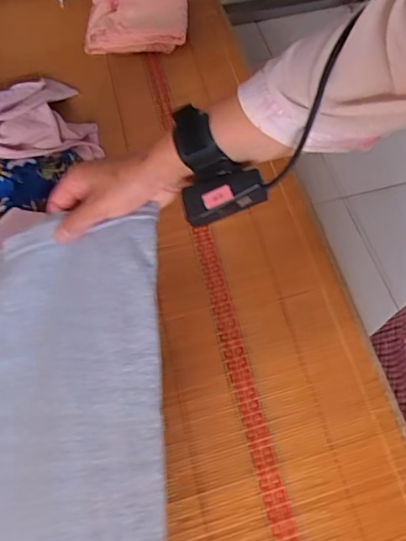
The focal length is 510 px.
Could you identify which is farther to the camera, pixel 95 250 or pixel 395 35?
pixel 95 250

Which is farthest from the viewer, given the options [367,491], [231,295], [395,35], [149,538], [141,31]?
[141,31]

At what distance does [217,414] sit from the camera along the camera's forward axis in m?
0.64

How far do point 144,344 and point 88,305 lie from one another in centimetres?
5.9

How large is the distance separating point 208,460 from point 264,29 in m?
1.69

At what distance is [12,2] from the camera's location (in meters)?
0.96

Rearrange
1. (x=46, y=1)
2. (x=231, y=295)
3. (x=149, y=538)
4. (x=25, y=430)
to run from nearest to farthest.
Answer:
(x=149, y=538) < (x=25, y=430) < (x=231, y=295) < (x=46, y=1)

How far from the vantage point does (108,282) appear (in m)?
0.44

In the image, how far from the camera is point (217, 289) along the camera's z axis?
706 mm

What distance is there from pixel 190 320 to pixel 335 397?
20.4cm

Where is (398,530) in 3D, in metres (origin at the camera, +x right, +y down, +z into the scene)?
(0.211, 0.274, 0.583)

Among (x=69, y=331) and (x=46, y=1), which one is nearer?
(x=69, y=331)

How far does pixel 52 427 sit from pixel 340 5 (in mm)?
1987

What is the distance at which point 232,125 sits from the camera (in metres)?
0.39

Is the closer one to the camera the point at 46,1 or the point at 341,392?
the point at 341,392

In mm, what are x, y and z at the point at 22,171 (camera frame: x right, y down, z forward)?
(-272, -151, 758)

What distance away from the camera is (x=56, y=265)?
46.9 cm

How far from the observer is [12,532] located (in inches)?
15.74

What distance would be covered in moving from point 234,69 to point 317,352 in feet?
1.83

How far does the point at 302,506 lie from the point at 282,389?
0.12m

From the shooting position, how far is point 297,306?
0.69 meters

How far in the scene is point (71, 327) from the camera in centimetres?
43.5

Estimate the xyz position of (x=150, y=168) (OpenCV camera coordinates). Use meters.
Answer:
(-0.045, -0.089, 0.430)
